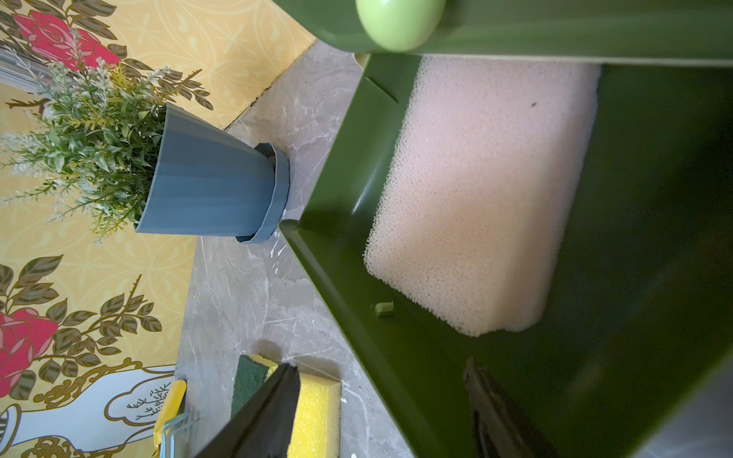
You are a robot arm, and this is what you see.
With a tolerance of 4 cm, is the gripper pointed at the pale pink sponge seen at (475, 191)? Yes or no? no
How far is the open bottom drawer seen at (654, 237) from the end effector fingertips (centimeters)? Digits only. 12.8
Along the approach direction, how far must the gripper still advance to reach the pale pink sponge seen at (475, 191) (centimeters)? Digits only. 3.7
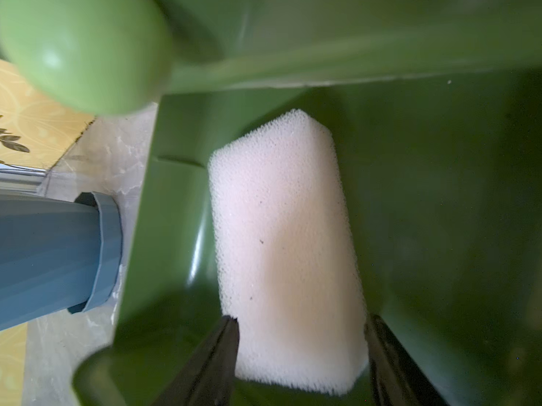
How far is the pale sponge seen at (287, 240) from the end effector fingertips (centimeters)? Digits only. 3.8
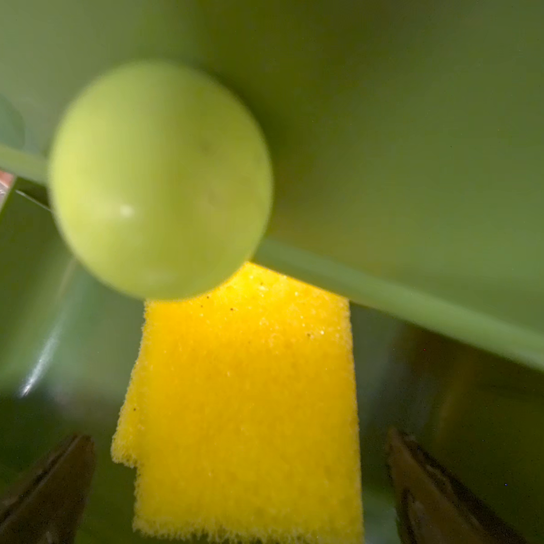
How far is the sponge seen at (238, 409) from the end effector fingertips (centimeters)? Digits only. 1.2
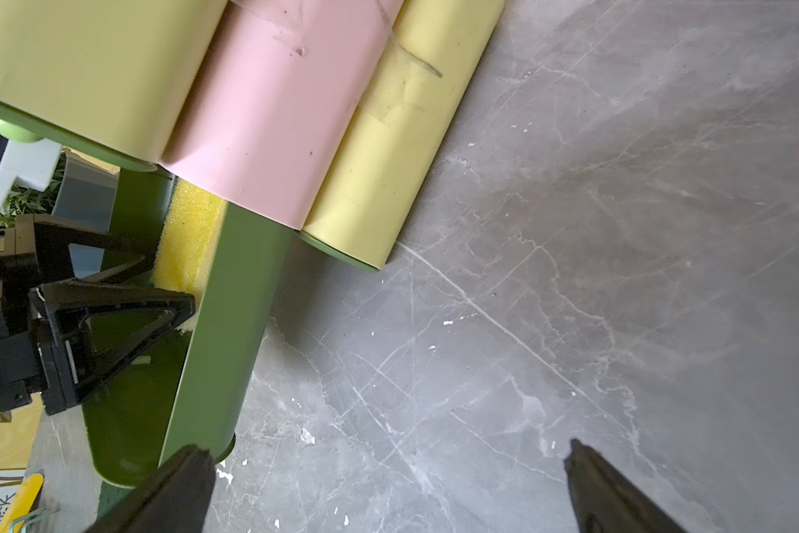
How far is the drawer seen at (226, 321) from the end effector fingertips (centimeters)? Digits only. 11.4
